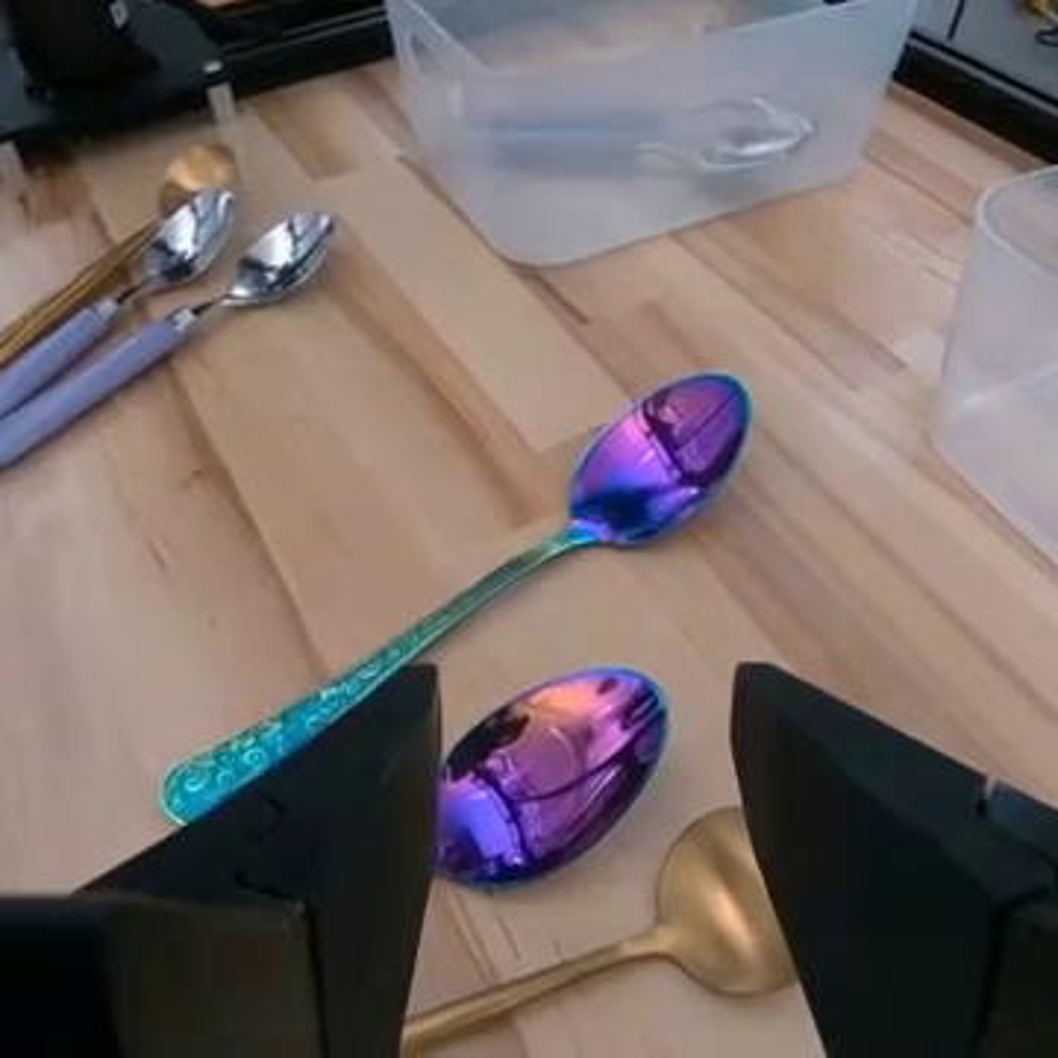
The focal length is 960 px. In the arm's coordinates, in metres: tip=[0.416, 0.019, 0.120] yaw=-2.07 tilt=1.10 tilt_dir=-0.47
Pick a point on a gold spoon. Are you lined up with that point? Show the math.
Gold spoon: at (665, 918)
Going straight down, the gripper lands at: (594, 1023)
Gap right in the picture ≈ 0.017 m
Gap up in the picture ≈ 0.021 m
Picture right, in the arm's axes = (cos(yaw), sin(yaw)) = (cos(-2.07), sin(-2.07)) = (-0.479, -0.878)
Picture up, in the arm's axes = (-sin(yaw), cos(yaw)) = (0.878, -0.479)
Move = gap right × picture right + gap up × picture up = 0.017 × (-0.479, -0.878) + 0.021 × (0.878, -0.479) = (0.010, -0.025) m
Goal = tip + move = (0.416, 0.019) + (0.010, -0.025) = (0.426, -0.006) m
Distance to move = √(0.010² + (-0.025)²) = 0.027 m
Lined up (within 0.02 m)? 0.027 ≥ 0.02, so no
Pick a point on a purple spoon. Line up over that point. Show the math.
Purple spoon: at (548, 771)
Going straight down, the gripper lands at: (594, 1023)
Gap right in the picture ≈ -0.008 m
Gap up in the picture ≈ 0.047 m
Picture right, in the arm's axes = (cos(yaw), sin(yaw)) = (cos(-2.07), sin(-2.07)) = (-0.479, -0.878)
Picture up, in the arm's axes = (-sin(yaw), cos(yaw)) = (0.878, -0.479)
Move = gap right × picture right + gap up × picture up = -0.008 × (-0.479, -0.878) + 0.047 × (0.878, -0.479) = (0.045, -0.015) m
Goal = tip + move = (0.416, 0.019) + (0.045, -0.015) = (0.461, 0.004) m
Distance to move = √(0.045² + (-0.015)²) = 0.047 m
Lined up to begin with (within 0.02 m)? 0.047 ≥ 0.02, so no
